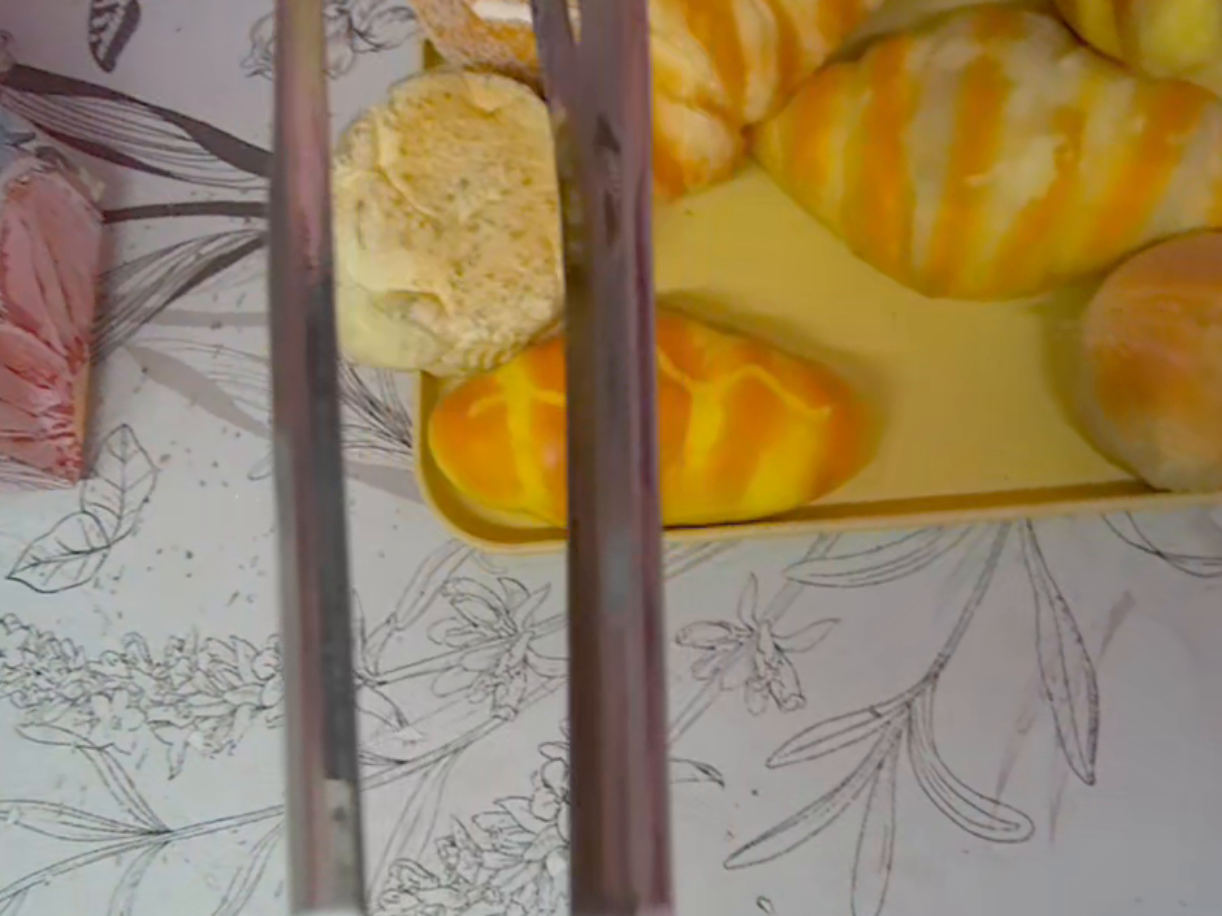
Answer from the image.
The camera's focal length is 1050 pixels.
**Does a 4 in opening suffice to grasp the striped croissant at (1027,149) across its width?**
yep

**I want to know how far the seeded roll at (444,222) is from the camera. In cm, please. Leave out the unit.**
30.5

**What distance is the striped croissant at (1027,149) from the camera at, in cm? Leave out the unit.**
28.0

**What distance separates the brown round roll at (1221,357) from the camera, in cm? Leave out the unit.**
26.3

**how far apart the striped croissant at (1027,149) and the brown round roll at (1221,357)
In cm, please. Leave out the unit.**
7.0

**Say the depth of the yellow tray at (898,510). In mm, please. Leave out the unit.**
302

